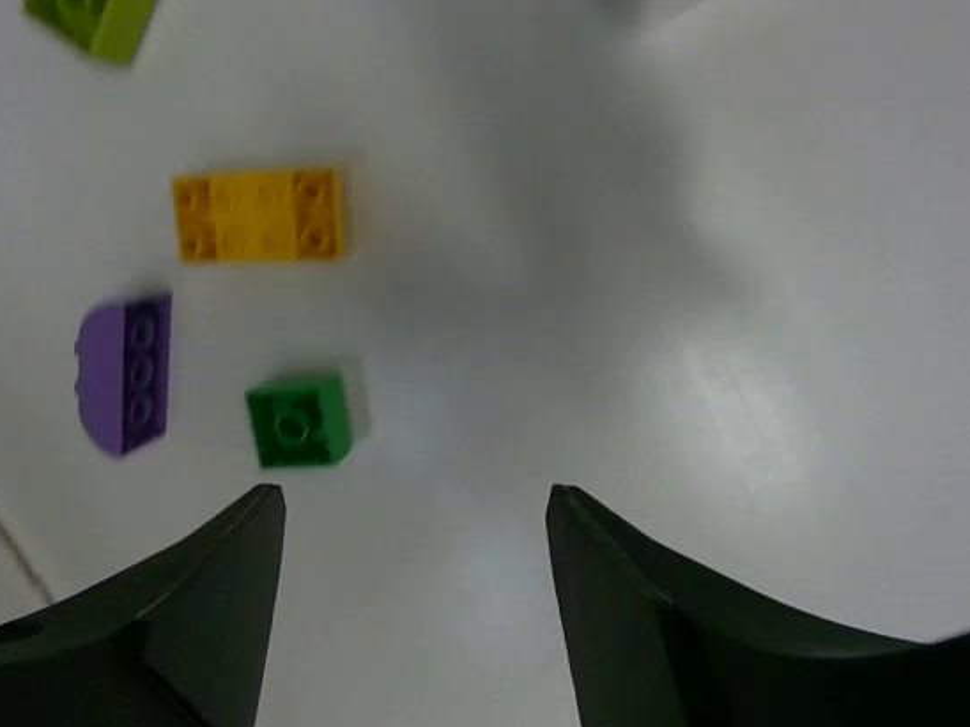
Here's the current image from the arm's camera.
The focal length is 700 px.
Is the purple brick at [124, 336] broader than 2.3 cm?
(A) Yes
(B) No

A

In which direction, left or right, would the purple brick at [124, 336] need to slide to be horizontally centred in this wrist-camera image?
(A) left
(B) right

B

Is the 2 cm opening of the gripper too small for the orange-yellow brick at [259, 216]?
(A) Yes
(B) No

A

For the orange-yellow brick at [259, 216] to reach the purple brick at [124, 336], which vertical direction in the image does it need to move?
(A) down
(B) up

A

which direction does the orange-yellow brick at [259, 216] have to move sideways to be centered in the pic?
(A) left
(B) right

B

